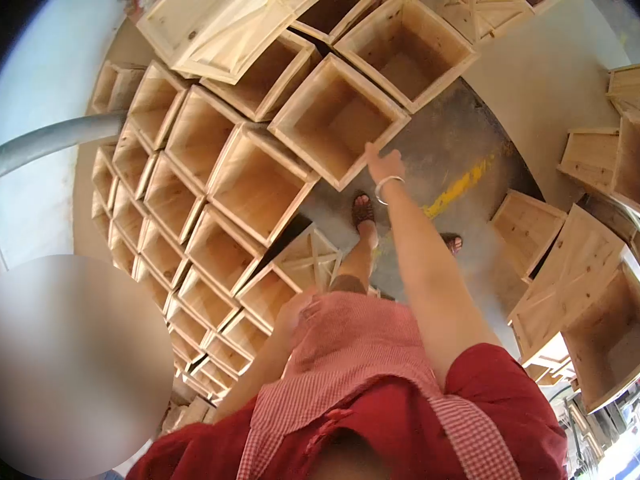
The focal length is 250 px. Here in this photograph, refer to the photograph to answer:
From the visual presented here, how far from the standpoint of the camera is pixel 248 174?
2.603 feet

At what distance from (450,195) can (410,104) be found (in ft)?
1.902

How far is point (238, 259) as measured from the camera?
0.928 m

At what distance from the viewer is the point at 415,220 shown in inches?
14.11

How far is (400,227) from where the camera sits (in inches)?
14.71

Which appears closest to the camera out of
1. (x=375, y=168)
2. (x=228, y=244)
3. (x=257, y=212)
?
(x=375, y=168)

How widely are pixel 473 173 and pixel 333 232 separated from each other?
0.684 metres

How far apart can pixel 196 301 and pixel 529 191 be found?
1.539m

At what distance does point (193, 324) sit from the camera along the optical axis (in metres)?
1.082

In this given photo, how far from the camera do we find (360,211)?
3.425 ft

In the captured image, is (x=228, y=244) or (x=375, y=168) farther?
(x=228, y=244)

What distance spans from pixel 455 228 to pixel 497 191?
10.53 inches

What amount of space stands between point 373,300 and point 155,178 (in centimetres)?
84.4

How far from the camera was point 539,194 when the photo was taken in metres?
0.673

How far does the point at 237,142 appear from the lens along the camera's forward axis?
1.990ft

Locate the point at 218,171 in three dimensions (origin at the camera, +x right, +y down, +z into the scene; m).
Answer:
(-0.294, -0.197, 0.650)

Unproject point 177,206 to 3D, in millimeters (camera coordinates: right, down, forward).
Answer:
(-540, -129, 811)

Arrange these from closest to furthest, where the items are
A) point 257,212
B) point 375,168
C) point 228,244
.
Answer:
point 375,168 < point 257,212 < point 228,244

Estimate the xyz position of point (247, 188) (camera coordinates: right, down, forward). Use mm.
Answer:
(-244, -173, 787)

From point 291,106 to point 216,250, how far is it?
0.617m

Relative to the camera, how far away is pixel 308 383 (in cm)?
25.6

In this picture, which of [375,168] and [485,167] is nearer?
[375,168]
